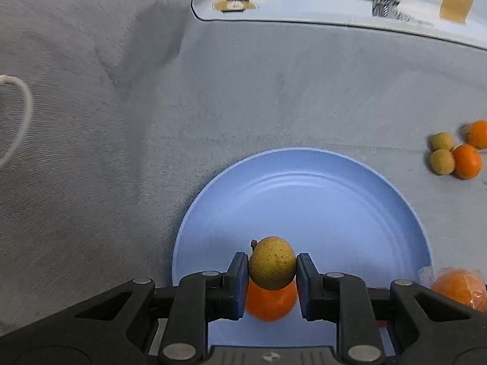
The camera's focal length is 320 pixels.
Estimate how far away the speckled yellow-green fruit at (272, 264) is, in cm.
14.2
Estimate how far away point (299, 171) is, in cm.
26.1
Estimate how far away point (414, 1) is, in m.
0.44
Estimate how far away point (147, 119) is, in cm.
26.2
